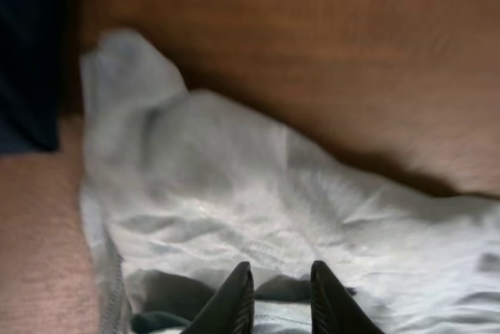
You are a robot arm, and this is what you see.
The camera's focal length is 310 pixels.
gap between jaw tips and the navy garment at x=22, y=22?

4.5 inches

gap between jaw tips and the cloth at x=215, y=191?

1.7 inches

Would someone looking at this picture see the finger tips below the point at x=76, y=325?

no

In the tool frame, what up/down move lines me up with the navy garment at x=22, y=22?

2.8 inches up

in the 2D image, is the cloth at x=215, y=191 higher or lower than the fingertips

higher

